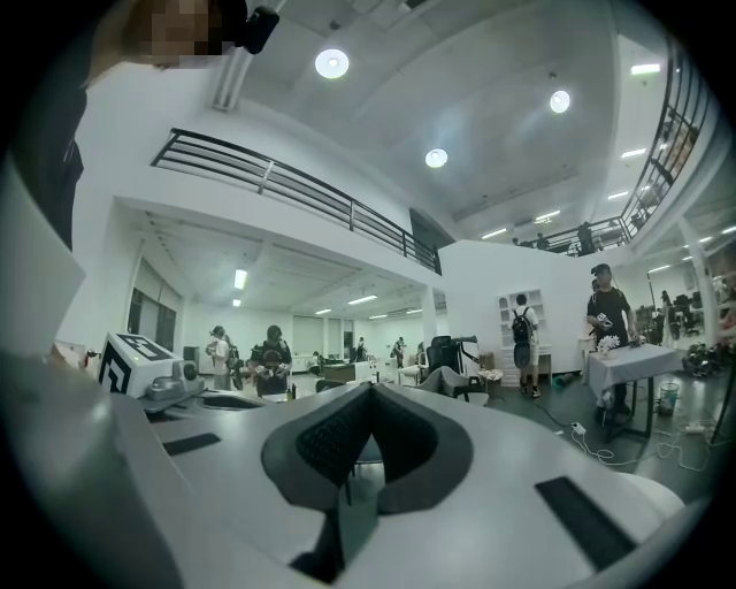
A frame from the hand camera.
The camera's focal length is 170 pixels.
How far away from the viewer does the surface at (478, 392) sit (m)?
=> 1.7
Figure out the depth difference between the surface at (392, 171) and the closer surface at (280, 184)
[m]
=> 2.2
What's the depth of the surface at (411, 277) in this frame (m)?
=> 3.8
